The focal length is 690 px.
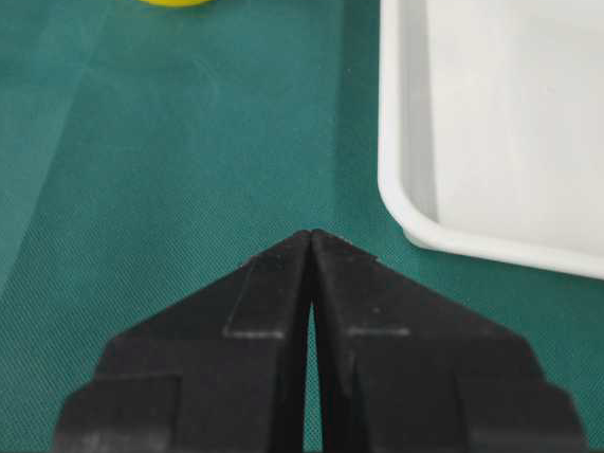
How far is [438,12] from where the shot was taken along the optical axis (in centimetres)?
42.6

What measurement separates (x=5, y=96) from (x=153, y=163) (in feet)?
0.250

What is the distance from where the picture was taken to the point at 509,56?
419 mm

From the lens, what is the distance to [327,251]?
5.36 inches

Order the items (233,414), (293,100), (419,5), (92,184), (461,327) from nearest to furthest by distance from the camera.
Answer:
1. (233,414)
2. (461,327)
3. (92,184)
4. (293,100)
5. (419,5)

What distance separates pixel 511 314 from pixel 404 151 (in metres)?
0.091

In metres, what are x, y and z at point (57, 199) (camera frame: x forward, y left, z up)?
(0.299, 0.106, 0.012)

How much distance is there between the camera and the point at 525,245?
1.015 feet

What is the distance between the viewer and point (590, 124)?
1.323 ft

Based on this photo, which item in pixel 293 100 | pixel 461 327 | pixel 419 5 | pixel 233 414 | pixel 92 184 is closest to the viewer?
pixel 233 414

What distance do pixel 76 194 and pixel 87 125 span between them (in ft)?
0.129

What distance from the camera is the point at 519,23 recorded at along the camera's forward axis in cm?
43.8

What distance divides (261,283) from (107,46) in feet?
0.897

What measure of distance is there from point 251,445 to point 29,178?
0.845 ft

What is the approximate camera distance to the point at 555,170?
377 millimetres

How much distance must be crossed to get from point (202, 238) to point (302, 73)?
0.391 feet

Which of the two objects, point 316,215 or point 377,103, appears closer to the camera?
point 316,215

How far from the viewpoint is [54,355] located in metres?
0.263

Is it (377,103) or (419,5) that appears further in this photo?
(419,5)

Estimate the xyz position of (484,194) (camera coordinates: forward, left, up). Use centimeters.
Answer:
(35.6, -9.4, 1.7)

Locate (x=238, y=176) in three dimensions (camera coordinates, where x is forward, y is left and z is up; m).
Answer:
(0.327, 0.030, 0.024)

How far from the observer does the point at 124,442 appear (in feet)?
0.254

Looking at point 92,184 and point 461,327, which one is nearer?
point 461,327
